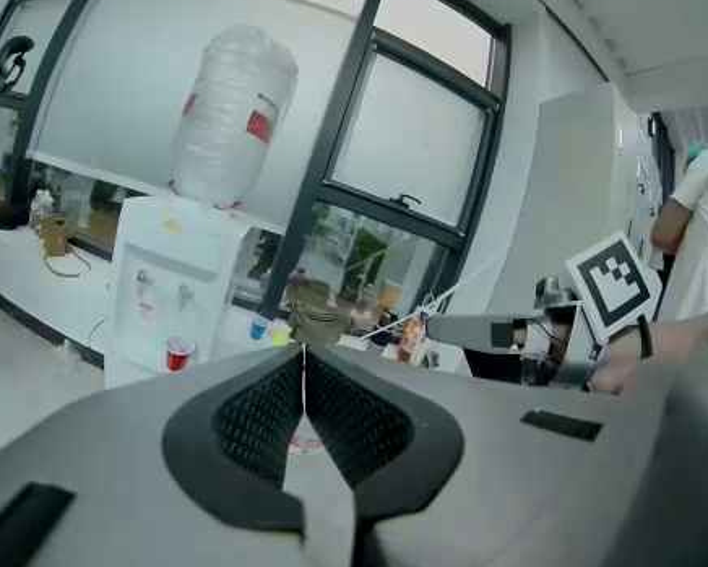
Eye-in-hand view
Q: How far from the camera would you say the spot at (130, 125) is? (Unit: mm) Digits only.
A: 708
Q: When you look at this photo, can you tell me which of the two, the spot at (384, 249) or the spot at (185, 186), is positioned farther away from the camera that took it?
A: spot at (384, 249)
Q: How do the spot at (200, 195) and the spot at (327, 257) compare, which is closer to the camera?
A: spot at (200, 195)
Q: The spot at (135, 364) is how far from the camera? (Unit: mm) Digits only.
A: 513
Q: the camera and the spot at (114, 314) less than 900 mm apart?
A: yes
